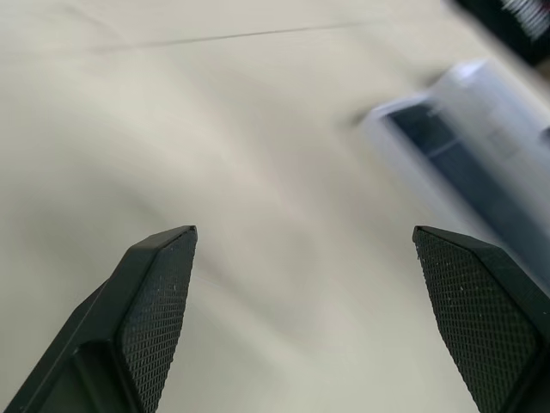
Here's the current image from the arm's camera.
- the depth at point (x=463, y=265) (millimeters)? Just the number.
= 76
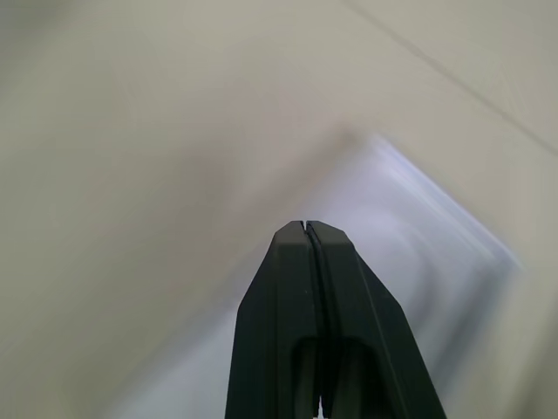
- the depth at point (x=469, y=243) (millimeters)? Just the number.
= 178
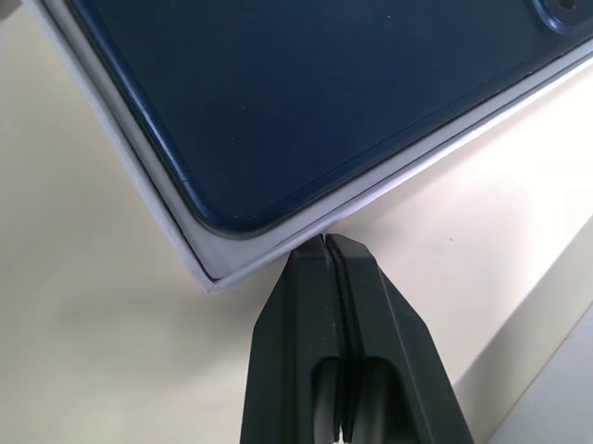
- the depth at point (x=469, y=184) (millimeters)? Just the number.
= 125
